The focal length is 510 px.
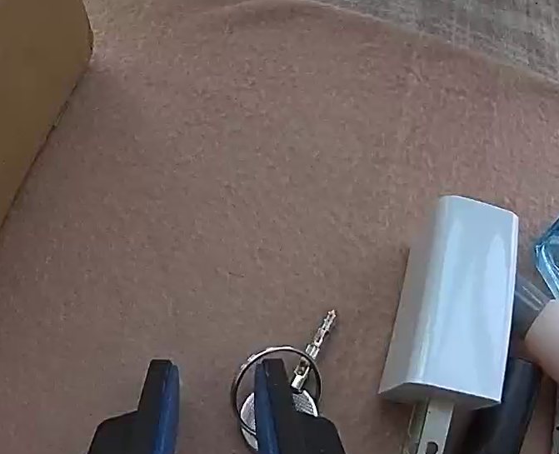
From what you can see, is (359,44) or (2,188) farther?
(359,44)

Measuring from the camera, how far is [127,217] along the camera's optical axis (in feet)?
0.48

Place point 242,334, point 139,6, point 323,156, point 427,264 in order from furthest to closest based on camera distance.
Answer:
point 139,6, point 323,156, point 242,334, point 427,264

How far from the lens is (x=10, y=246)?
0.14 m

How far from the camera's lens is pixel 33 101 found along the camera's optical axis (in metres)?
0.14

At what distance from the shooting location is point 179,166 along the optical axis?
15.6 cm

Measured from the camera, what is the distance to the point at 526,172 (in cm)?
16.2

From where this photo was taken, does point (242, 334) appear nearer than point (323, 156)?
Yes

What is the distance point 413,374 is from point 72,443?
3.53 inches

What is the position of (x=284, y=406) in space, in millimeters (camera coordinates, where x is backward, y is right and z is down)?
(-99, 2, 36)

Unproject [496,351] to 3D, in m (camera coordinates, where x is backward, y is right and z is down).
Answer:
(-0.104, 0.049, 0.027)

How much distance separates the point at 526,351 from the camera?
12.6 centimetres

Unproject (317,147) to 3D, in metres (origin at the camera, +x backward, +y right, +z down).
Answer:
(-0.160, 0.012, -0.025)

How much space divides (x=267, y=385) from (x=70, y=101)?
0.12m

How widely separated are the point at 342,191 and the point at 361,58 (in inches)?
2.15

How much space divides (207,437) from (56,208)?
0.270ft

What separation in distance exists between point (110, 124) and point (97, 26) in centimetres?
4.9

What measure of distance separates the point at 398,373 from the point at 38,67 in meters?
0.13

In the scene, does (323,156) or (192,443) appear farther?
(323,156)

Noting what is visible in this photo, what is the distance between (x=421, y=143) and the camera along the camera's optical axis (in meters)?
0.16

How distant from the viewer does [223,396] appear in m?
0.13

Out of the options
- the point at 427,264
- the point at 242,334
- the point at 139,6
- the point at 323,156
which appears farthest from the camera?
the point at 139,6

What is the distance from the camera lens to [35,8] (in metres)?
0.12
